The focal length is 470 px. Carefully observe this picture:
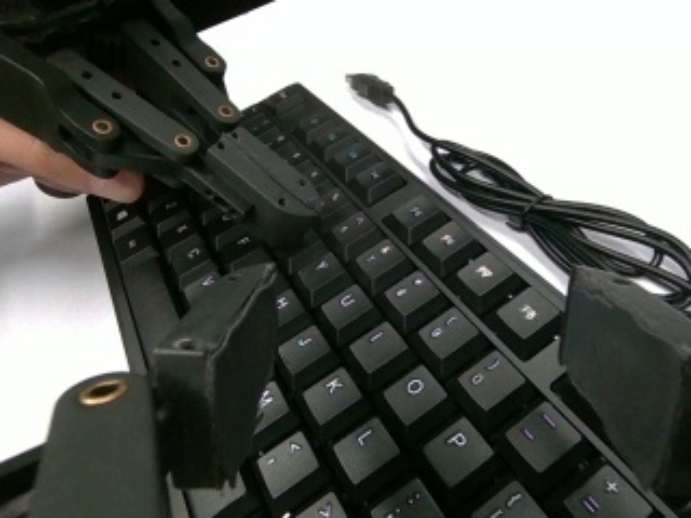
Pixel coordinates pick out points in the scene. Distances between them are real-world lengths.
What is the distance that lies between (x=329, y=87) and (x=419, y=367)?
0.213m

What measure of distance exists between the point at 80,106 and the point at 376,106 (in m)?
0.159

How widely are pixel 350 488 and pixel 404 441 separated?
0.061 ft

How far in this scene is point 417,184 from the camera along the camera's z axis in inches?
7.36

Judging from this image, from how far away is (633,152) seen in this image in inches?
7.73

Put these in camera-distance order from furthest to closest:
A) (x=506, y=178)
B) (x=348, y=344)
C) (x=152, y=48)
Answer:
(x=506, y=178)
(x=152, y=48)
(x=348, y=344)

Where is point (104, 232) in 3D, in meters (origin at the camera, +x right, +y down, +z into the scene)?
(-0.111, -0.013, 0.224)

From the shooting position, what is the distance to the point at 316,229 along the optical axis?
186 millimetres

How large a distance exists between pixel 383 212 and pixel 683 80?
0.560 feet

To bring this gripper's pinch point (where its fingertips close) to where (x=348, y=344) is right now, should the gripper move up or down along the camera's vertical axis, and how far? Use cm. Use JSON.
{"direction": "down", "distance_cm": 2.0}

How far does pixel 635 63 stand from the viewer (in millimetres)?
236

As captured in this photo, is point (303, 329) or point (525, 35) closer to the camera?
point (303, 329)

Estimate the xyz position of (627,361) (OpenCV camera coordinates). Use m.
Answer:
(0.045, 0.017, 0.073)

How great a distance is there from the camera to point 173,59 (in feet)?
0.562

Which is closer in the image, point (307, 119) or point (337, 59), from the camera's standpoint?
point (307, 119)

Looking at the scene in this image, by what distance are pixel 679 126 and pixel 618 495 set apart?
0.573 ft

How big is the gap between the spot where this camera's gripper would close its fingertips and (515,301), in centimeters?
4.4

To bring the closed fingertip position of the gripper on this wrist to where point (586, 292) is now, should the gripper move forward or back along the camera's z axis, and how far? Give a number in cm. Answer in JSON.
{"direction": "back", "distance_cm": 2.8}

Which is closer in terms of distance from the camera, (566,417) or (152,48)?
(566,417)

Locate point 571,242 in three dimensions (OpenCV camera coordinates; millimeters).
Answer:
(80, -6, 161)

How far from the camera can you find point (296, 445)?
128 millimetres

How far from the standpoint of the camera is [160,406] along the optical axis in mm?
65

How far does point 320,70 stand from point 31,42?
7.41 inches

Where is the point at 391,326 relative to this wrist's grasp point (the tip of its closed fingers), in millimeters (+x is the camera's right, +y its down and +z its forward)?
(-1, 14, 32)

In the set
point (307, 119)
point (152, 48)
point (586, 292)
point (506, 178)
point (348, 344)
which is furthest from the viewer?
point (307, 119)

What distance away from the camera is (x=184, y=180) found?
16.4cm

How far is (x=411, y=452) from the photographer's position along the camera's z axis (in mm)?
123
